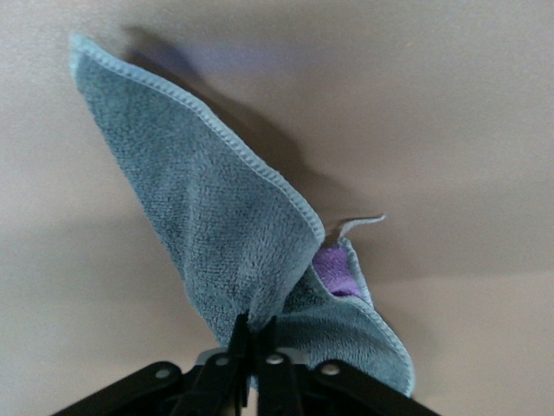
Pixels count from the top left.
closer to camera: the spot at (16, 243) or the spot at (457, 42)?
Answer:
the spot at (457, 42)
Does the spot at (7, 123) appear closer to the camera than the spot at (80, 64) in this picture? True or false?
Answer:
false
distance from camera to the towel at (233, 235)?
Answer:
15.2 centimeters
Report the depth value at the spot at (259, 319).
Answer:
14.7 centimeters
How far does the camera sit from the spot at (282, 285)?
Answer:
14.5 centimeters
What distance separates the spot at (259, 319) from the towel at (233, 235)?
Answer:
3.9 centimeters
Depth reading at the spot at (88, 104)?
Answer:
13.9 centimeters
